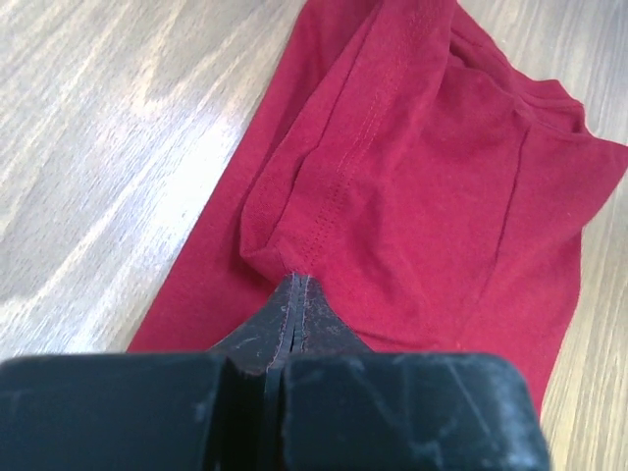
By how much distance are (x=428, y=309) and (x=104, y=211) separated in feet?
0.535

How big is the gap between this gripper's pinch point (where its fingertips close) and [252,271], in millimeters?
41

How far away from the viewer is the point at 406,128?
205mm

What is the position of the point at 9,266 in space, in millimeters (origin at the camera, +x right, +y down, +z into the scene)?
(-124, 10, 153)

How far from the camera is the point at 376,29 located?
0.209m

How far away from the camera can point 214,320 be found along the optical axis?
0.173 m

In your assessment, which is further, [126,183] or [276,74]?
[276,74]

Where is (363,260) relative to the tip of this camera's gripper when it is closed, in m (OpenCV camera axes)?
(0.030, -0.006, 0.045)

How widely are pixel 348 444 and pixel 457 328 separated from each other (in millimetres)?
198

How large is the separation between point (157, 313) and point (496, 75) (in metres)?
0.257

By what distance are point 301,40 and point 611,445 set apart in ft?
1.111

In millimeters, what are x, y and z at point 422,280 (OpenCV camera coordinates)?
(57, 21, 208)

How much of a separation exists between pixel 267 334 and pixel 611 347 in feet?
1.010

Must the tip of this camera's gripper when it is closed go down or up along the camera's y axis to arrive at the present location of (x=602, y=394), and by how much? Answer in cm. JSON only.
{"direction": "down", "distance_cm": 9.4}

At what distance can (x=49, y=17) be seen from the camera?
0.173 m

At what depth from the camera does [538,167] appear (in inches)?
10.01

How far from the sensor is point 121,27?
185 millimetres

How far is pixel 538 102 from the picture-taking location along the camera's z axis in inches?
11.30

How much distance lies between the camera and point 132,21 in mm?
187

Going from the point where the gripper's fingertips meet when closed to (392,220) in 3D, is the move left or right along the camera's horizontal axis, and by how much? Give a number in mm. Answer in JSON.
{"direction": "right", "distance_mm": 45}

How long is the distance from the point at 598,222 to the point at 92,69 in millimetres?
356

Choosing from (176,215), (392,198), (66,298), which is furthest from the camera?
(392,198)

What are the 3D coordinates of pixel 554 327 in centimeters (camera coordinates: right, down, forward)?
(15.1, 5.5, 24.1)

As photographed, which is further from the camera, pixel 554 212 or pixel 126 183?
pixel 554 212

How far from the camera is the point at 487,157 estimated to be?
9.61 inches

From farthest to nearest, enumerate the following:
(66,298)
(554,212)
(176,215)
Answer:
1. (554,212)
2. (176,215)
3. (66,298)

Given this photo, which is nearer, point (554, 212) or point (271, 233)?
point (271, 233)
